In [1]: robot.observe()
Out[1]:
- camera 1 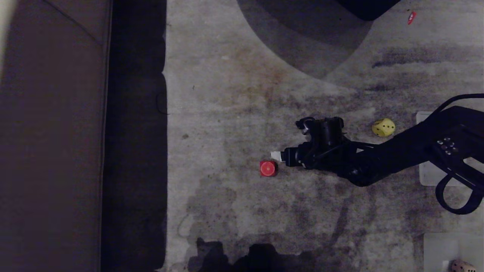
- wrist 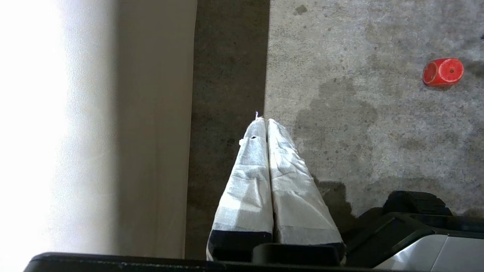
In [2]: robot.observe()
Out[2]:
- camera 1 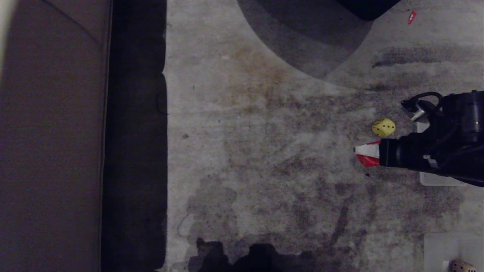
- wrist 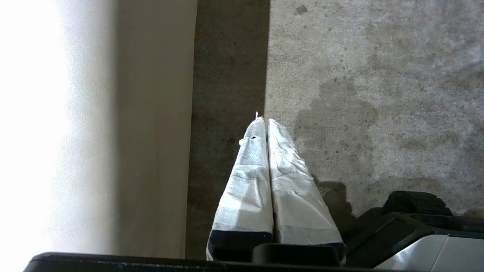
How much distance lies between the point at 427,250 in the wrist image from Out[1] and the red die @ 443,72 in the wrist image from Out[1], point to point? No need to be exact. about 371 millimeters
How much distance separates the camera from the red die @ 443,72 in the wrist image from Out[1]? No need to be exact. about 490 millimeters
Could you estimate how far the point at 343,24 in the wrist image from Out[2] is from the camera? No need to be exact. about 539 millimeters
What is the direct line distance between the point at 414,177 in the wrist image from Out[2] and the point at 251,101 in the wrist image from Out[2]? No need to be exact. about 410 millimeters
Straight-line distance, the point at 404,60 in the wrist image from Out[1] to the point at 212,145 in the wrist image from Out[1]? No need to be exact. about 466 millimeters
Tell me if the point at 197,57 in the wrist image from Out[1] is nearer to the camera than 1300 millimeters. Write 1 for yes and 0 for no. 1
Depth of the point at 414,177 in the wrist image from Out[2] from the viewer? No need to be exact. about 556 millimeters
